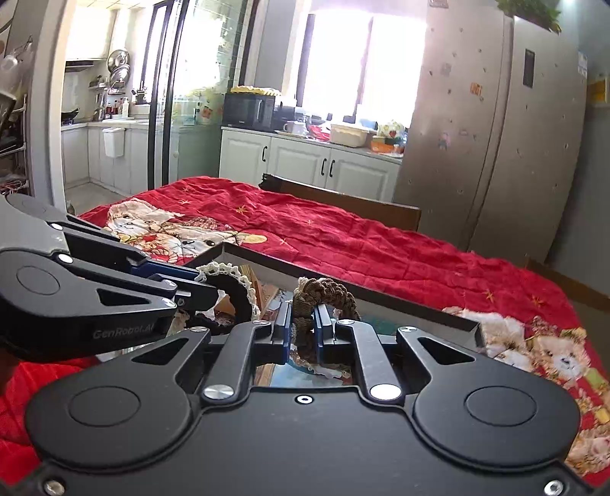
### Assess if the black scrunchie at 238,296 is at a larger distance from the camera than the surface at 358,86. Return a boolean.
false

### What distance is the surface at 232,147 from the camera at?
It's about 205.9 cm away.

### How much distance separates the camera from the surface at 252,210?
About 54.3 cm from the camera.

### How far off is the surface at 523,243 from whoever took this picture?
Around 111.6 cm.

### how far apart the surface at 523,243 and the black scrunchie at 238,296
147.6 cm or so.

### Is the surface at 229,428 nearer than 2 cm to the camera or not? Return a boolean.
false

